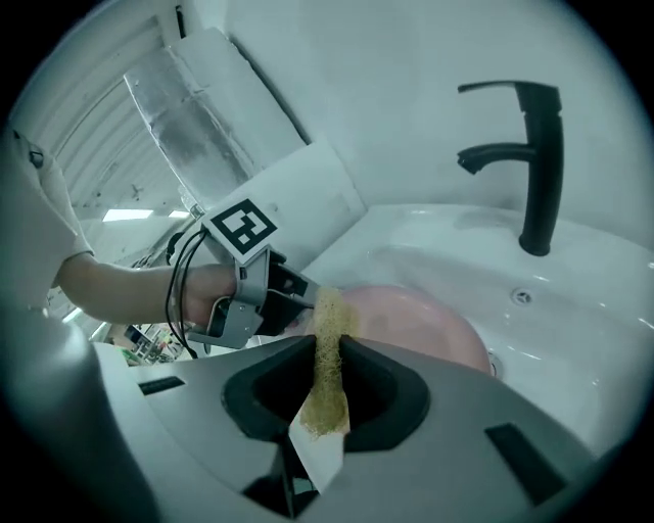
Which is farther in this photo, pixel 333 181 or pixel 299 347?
pixel 333 181

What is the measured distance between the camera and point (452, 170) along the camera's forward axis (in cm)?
20.2

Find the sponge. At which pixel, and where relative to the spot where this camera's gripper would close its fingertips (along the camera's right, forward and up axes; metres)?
(326,383), offset (0.006, -0.013, -0.033)

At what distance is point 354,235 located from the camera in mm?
353

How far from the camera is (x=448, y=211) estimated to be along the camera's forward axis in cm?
22.8

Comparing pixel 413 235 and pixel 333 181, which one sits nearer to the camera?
pixel 413 235

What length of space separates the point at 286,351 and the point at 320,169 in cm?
41.3

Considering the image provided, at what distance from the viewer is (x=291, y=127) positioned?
0.38 metres

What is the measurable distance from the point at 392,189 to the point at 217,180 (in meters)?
0.45

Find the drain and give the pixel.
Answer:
(522,297)

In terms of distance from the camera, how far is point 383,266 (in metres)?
0.29

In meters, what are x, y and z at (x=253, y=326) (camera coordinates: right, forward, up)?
(-0.077, 0.146, -0.067)

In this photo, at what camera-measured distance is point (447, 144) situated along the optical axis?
0.18 m

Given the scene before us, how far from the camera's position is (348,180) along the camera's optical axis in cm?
41.1

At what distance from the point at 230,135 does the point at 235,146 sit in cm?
3.7

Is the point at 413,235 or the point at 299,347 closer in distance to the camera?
the point at 299,347

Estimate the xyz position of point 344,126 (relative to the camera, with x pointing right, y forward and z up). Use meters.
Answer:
(0.040, 0.294, 0.320)

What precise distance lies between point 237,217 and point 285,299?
10.5 centimetres

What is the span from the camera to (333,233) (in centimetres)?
43.0
